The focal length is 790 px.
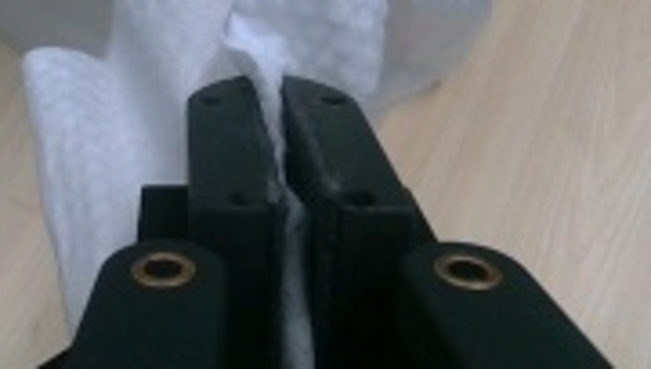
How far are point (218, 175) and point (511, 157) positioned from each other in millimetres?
344

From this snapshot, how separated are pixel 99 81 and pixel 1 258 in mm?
264

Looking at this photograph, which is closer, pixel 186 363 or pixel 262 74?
pixel 186 363

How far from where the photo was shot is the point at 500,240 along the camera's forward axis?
15.71 inches

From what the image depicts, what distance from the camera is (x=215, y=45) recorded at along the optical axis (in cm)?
14.3

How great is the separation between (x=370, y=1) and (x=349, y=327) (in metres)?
0.06

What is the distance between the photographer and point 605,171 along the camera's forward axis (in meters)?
0.41

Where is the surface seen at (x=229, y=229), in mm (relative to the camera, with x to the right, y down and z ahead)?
(-10, 5, 80)

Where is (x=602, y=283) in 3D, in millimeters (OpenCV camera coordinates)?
(124, 44, 393)

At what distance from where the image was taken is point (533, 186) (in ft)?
1.34

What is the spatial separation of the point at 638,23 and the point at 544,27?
0.05 meters

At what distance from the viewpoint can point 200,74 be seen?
0.469 ft

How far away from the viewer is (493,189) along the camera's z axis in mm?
409

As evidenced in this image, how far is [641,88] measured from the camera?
0.43 metres

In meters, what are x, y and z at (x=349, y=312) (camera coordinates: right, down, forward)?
(0.002, 0.013, 0.083)

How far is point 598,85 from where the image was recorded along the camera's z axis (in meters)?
0.43

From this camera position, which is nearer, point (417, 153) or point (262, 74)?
point (262, 74)

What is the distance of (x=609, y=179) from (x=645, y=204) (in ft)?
0.06

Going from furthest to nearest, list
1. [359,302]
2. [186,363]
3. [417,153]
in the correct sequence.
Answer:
[417,153] → [359,302] → [186,363]

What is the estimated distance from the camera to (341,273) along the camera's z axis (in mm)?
82

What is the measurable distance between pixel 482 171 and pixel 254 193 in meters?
0.34

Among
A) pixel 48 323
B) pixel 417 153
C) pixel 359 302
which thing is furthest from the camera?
pixel 417 153

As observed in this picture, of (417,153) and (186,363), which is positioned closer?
(186,363)
